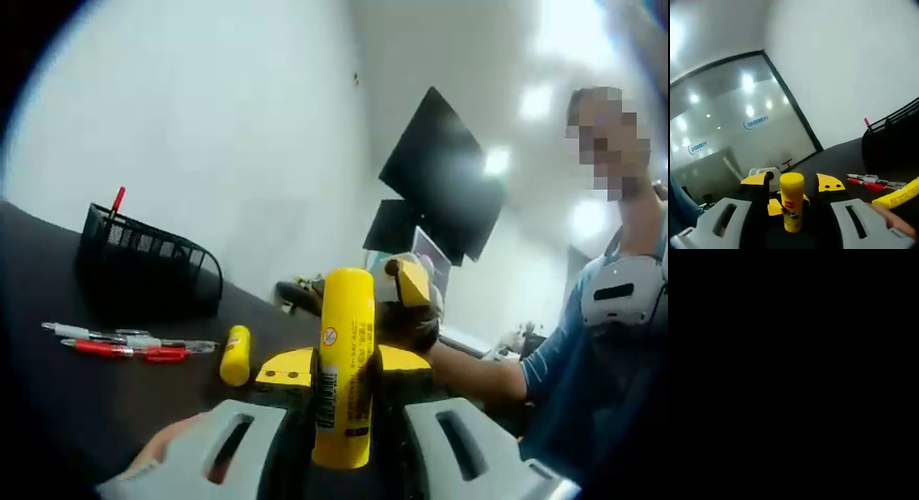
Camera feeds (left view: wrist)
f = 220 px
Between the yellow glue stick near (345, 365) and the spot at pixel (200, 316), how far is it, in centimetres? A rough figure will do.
29 centimetres.

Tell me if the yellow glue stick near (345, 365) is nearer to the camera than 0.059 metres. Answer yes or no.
No.

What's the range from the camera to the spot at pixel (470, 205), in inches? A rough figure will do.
27 inches.

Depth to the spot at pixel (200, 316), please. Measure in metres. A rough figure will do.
0.29 metres.

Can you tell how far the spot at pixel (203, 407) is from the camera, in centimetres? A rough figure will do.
11 centimetres.

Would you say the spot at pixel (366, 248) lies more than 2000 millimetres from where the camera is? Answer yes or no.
No.

